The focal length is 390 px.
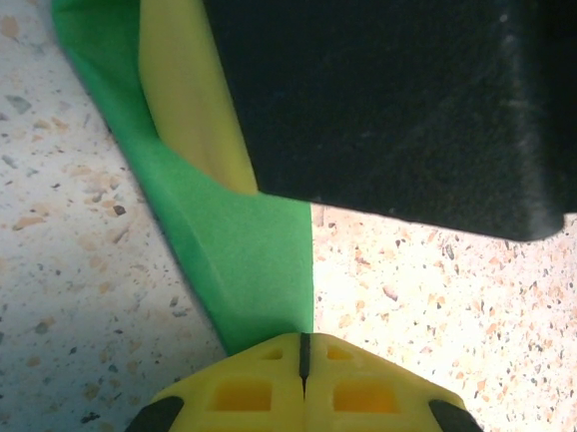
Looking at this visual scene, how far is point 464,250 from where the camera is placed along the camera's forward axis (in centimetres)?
12.3

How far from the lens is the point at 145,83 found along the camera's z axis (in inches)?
2.84

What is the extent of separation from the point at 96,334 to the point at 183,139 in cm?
4.3

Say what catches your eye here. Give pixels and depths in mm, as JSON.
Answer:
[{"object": "sheet", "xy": [250, 264], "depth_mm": 87}, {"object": "black housing", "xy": [399, 95], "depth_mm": 38}]

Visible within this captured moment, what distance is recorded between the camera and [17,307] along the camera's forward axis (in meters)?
0.071

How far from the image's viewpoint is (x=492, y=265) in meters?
0.129

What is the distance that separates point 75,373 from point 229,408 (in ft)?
0.101

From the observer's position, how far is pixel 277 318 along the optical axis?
0.090m

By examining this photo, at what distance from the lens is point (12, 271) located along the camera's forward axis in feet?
0.232

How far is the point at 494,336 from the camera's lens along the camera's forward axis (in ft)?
0.423

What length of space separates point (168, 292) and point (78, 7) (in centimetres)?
5.8

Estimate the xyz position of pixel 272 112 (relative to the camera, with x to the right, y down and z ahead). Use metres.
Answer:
(-0.002, -0.011, 0.043)

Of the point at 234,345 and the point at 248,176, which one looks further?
the point at 234,345

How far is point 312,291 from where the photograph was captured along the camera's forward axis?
0.095 meters

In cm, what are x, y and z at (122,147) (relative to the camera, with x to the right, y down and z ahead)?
(-3.3, -1.4, 7.7)

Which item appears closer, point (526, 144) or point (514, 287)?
point (526, 144)

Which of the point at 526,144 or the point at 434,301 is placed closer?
the point at 526,144

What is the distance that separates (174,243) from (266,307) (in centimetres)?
2.5
